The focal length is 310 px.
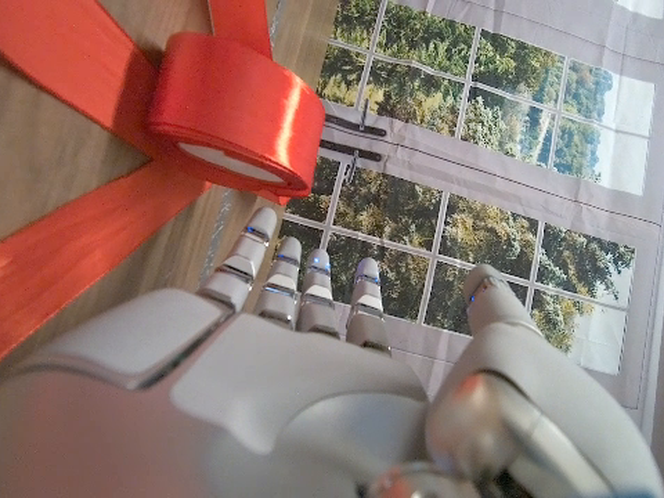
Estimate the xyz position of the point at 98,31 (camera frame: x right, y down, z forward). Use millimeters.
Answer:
(-90, -79, 138)

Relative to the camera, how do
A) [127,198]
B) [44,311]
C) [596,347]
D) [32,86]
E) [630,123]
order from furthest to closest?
[630,123]
[596,347]
[127,198]
[44,311]
[32,86]

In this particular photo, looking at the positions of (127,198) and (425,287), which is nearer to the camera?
(127,198)

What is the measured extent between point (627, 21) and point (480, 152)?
44.7cm

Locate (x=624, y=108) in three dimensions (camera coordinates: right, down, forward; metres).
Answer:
(0.607, -0.270, 0.572)

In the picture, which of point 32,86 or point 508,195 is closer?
point 32,86

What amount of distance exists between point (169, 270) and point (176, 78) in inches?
4.77

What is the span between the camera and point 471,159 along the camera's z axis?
56.3cm

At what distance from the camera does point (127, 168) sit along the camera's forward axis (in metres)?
0.170

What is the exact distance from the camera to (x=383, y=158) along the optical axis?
1.861 ft

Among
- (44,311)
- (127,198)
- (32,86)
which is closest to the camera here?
(32,86)

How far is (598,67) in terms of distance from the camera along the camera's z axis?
1.923 ft

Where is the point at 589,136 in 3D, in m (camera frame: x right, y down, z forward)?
(0.524, -0.212, 0.567)

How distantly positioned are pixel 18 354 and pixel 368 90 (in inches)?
23.13

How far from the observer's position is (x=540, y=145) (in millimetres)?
567

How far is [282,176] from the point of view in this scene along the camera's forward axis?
177mm

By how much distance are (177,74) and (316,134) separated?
6.8 cm

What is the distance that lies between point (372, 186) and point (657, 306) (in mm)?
597

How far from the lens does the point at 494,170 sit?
1.839ft

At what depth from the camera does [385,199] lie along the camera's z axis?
1.830 feet

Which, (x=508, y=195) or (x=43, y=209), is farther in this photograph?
(x=508, y=195)

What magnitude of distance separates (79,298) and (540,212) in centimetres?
65.5

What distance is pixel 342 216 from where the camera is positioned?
558 mm
